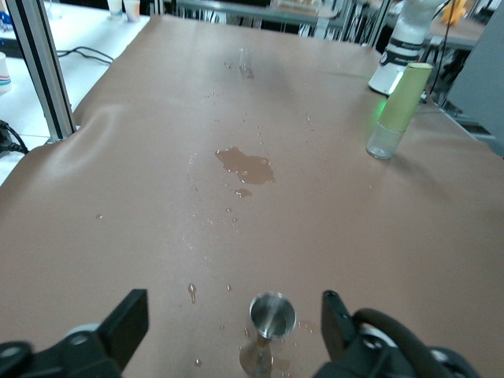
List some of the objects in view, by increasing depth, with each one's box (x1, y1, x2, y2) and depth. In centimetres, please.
silver metal jigger: [239, 292, 296, 378]; 31.9 cm
small clear glass: [366, 123, 405, 160]; 77.6 cm
small clear glass: [239, 48, 252, 70]; 128.9 cm

